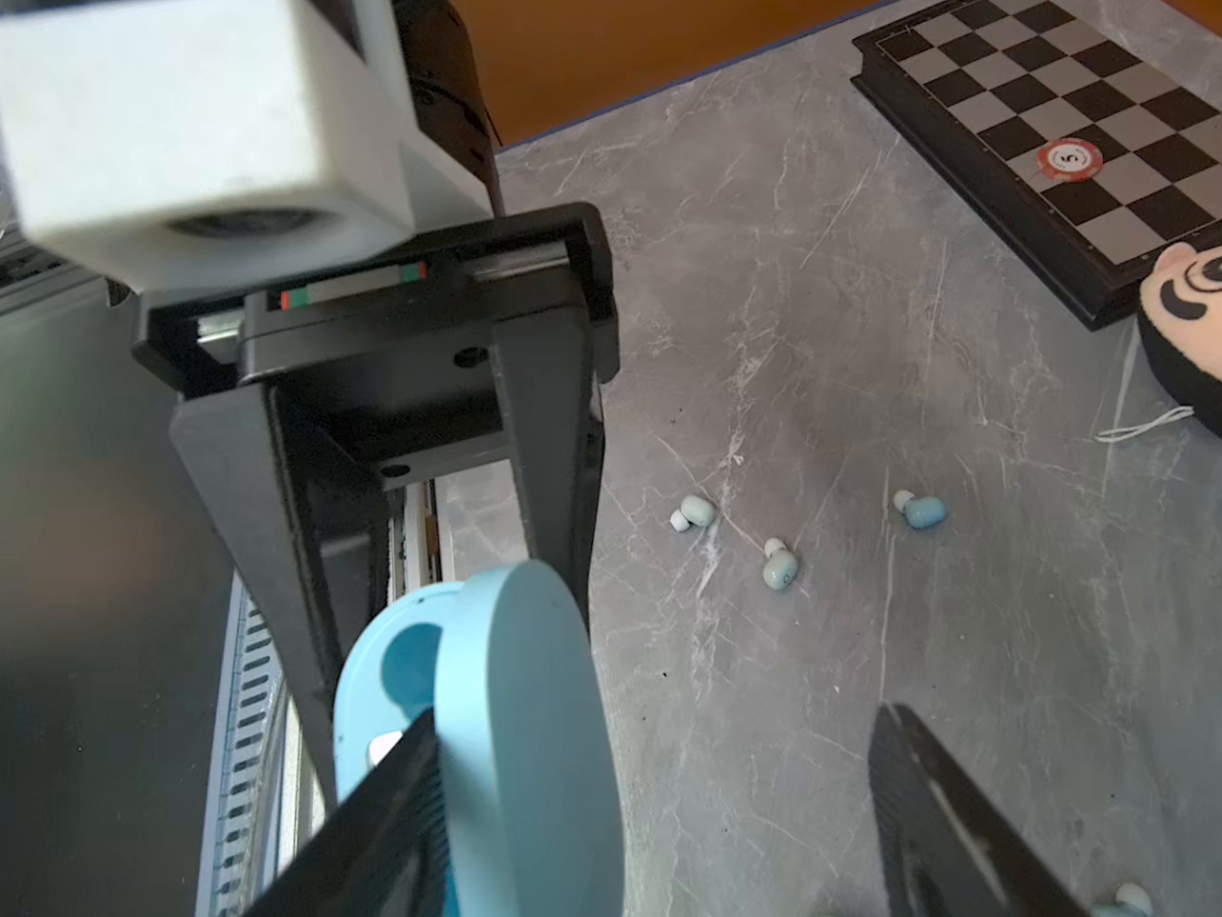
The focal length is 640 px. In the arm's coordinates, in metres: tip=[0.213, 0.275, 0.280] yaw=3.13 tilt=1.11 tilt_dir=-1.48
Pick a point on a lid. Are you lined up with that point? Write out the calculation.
Lid: at (535, 757)
Where the gripper would land if lowered straight down: (761, 828)
Offset right in the picture ≈ -0.018 m
Offset up in the picture ≈ -0.002 m
Picture right, in the arm's axes = (cos(yaw), sin(yaw)) = (cos(3.13), sin(3.13)) = (-1.000, 0.012)
Picture up, in the arm's axes = (-sin(yaw), cos(yaw)) = (-0.012, -1.000)
Move = offset right * picture right + offset up * picture up = -0.018 * (-1.000, 0.012) + (-0.002) * (-0.012, -1.000) = (0.018, 0.002) m
Target = tip + move = (0.213, 0.275) + (0.018, 0.002) = (0.231, 0.277) m
Length of the move = sqrt(0.018^2 + 0.002^2) = 0.018 m
Lined up (within 0.02 m)? 0.018 < 0.02, so yes
